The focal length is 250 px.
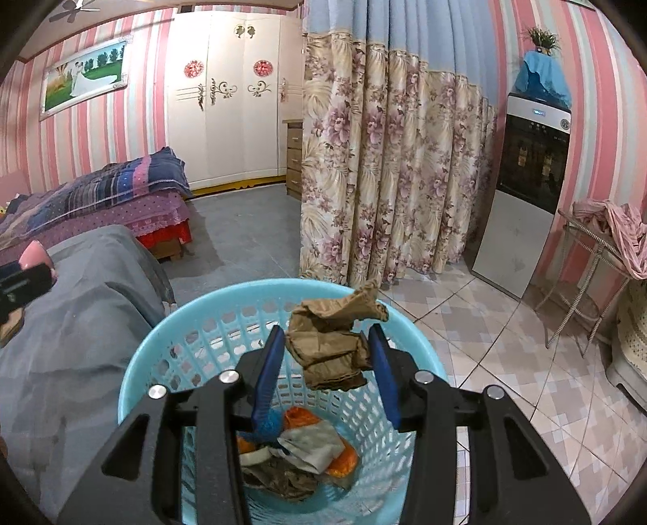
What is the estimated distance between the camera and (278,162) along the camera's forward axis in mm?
2674

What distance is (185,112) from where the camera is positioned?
1.826 m

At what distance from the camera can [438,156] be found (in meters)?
0.835

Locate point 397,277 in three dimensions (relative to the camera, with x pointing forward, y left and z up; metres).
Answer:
(1.058, -0.321, -0.052)

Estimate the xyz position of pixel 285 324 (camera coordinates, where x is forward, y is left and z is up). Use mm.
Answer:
(276, 44, -68)

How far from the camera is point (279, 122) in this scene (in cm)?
244.3

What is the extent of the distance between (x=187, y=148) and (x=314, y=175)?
6.879ft

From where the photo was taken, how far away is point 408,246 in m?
0.993

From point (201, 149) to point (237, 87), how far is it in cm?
77.2

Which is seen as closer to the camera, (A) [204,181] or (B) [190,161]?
(B) [190,161]

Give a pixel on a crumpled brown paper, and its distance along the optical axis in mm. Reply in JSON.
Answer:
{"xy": [328, 351], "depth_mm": 111}

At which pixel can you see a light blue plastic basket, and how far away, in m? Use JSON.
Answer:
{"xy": [136, 384], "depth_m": 0.138}

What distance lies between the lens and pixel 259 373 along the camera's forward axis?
0.261 ft

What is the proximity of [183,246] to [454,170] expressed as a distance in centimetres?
153.5

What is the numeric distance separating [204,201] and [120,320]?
2.289m

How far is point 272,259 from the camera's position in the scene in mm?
1306

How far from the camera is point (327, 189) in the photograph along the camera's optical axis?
70.3 cm

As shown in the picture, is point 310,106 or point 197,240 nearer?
point 310,106

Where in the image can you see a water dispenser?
[522,194]

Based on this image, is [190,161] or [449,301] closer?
[449,301]

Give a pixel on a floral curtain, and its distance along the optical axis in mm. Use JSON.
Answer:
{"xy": [384, 182], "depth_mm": 788}
